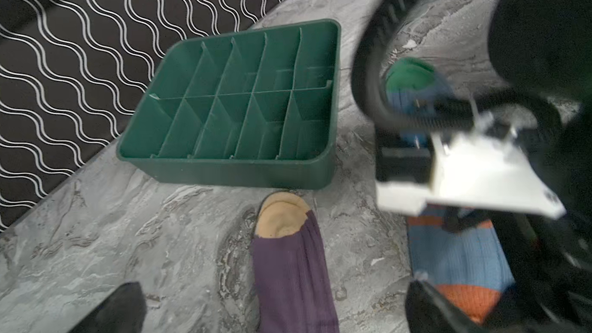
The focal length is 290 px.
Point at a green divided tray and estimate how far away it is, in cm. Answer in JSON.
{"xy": [261, 135], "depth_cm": 42.5}
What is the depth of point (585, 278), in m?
0.13
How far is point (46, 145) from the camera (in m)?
0.52
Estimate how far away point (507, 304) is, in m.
0.15
